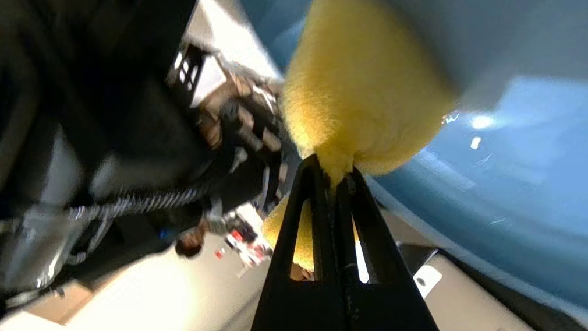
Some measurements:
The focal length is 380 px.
### Which sits further from the lens, the spot at pixel (121,16) or the spot at pixel (188,118)?
The spot at pixel (188,118).

### What's the spatial distance between the spot at pixel (445,104) and the spot at pixel (188,118)?
Roughly 0.098 meters.

### how far away is the spot at pixel (406,6) from the spot at pixel (121,16)
Roughly 0.096 meters.

